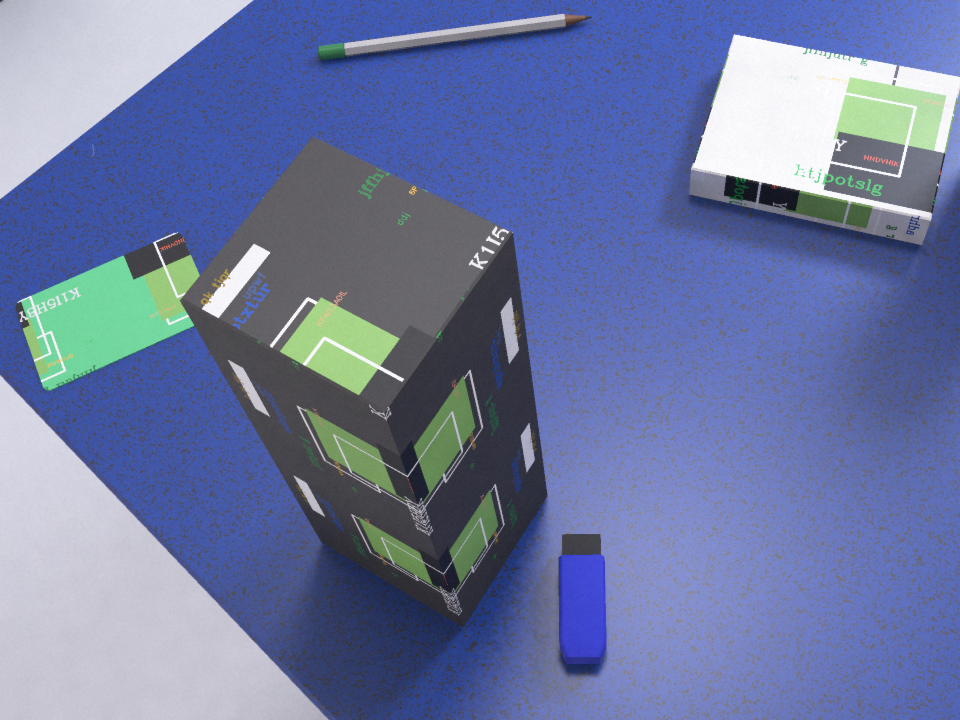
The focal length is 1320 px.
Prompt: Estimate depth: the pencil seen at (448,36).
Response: About 68.0 centimetres

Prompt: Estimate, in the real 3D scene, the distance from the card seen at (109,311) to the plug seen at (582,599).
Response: About 26.7 centimetres

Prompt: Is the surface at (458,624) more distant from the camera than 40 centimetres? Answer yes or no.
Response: Yes

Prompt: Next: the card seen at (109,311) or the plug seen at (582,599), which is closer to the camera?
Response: The plug

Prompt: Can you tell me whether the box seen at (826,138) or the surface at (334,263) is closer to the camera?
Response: The surface at (334,263)

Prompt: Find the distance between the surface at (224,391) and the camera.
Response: About 60.2 centimetres

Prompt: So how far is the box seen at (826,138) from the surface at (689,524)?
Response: About 19.4 centimetres

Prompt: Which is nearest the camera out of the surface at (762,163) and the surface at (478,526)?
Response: The surface at (478,526)

